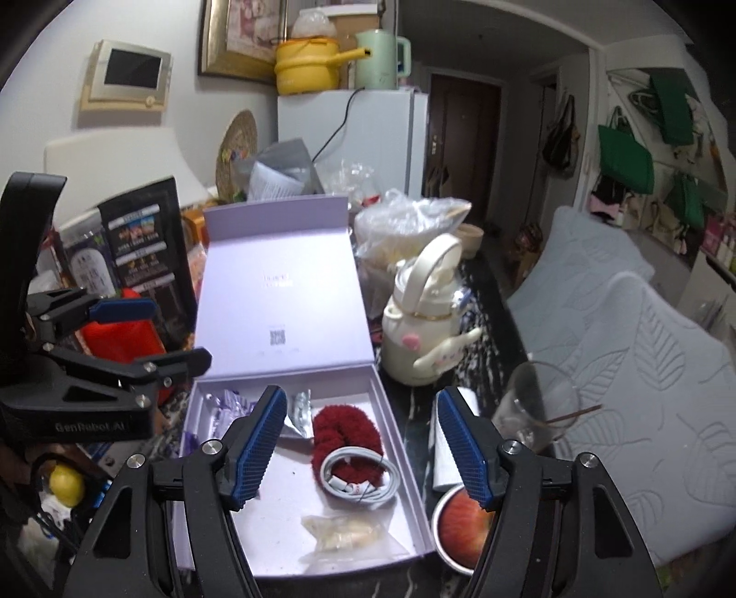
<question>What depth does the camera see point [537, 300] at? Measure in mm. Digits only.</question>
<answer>706</answer>
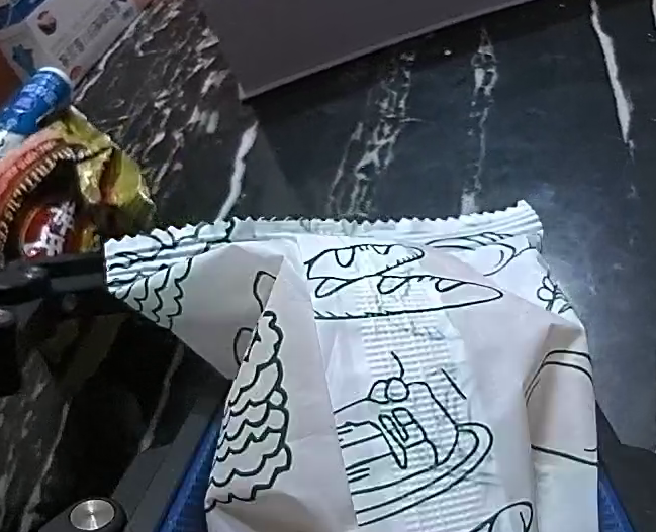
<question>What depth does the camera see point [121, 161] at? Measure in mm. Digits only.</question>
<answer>182</answer>
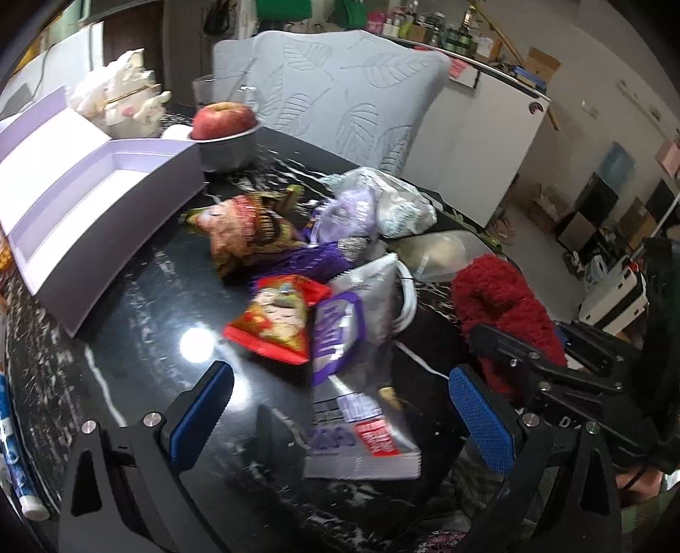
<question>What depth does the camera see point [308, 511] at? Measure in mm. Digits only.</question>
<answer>104</answer>
